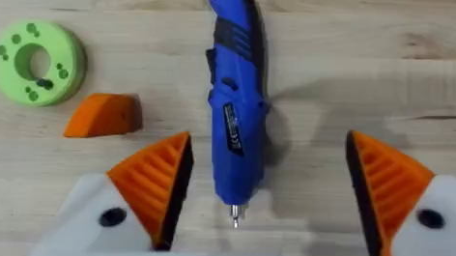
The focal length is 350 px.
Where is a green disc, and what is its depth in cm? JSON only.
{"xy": [31, 36], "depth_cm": 35.6}
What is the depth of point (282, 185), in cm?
36.6
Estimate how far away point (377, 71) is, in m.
0.360
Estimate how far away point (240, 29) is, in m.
0.330
